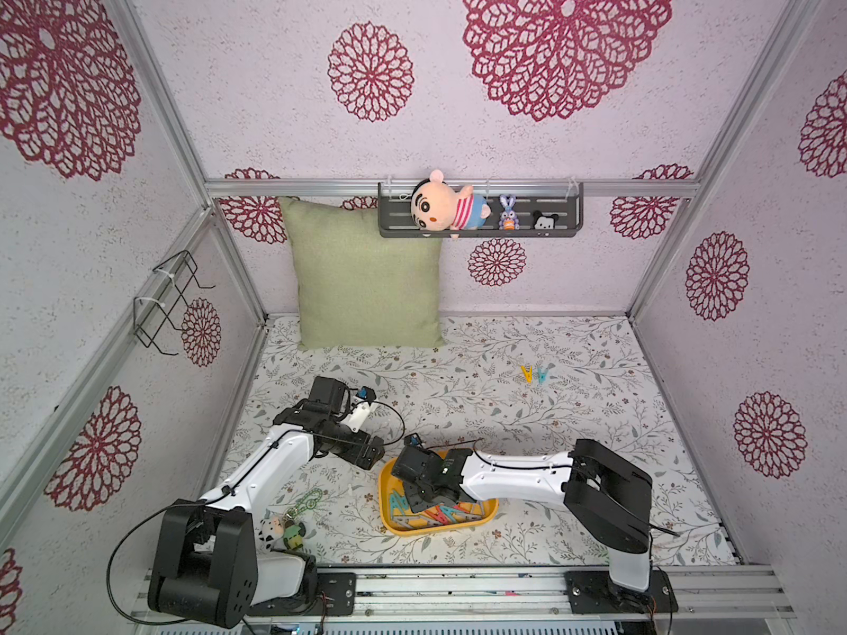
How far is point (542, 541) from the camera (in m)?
0.821
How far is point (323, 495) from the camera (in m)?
0.884
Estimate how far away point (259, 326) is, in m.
1.280
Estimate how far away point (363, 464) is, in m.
0.778
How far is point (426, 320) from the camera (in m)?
1.080
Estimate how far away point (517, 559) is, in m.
0.801
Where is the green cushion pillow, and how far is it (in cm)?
(394, 281), 100.1 cm
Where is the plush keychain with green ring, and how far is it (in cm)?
(284, 525), 82.4 cm
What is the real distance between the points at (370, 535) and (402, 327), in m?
0.514
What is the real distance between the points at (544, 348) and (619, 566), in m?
0.653
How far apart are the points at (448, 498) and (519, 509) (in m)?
0.310
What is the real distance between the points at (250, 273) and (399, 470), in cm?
80.1
